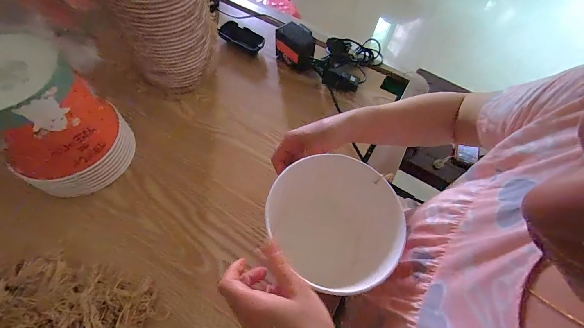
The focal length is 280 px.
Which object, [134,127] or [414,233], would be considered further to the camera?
[134,127]

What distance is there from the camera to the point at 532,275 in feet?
0.71

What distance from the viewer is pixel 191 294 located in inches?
15.49

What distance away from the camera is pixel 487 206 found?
28.7cm

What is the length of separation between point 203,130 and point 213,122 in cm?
2.7

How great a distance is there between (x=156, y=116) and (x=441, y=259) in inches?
20.57

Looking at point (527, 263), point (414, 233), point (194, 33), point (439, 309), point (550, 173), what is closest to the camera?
point (527, 263)

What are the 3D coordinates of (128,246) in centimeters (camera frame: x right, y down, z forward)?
(-24.8, 12.5, 42.6)

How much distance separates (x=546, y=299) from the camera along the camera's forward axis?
205mm

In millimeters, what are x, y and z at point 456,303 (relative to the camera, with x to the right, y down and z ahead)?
(152, 129, 264)

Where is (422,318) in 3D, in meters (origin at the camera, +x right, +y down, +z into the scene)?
(0.130, 0.155, 0.285)

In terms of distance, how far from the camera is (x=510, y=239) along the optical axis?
0.25m

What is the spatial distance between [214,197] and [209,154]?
86 mm

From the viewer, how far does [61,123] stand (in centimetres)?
35.4

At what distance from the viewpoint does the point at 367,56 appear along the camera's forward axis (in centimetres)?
63.8

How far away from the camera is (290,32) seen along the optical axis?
58.5cm

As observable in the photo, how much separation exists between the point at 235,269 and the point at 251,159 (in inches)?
10.13

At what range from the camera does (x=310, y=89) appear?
59.4cm

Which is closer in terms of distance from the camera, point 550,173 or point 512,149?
point 550,173

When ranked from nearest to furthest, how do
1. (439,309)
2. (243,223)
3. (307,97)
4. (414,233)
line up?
(439,309)
(414,233)
(243,223)
(307,97)

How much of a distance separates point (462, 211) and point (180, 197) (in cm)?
40.2

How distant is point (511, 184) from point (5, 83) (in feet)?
1.87

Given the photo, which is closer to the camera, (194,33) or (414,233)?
(414,233)
